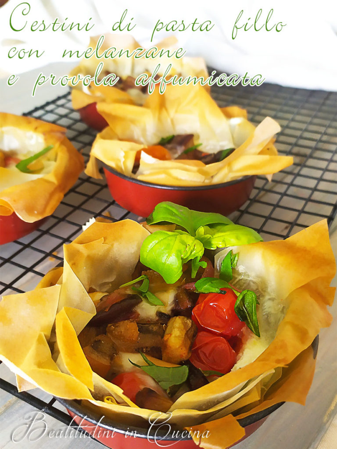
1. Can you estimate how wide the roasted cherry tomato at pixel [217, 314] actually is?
The roasted cherry tomato at pixel [217, 314] is approximately 2.5 centimetres in width.
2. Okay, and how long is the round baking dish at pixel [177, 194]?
The longest measurement of the round baking dish at pixel [177, 194] is around 9.3 centimetres.
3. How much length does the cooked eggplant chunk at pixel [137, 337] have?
Along its longest axis, the cooked eggplant chunk at pixel [137, 337] measures 2.7 centimetres.
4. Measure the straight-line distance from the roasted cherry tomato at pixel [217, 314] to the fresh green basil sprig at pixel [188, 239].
The direct distance between the roasted cherry tomato at pixel [217, 314] and the fresh green basil sprig at pixel [188, 239] works out to 4.1 centimetres.
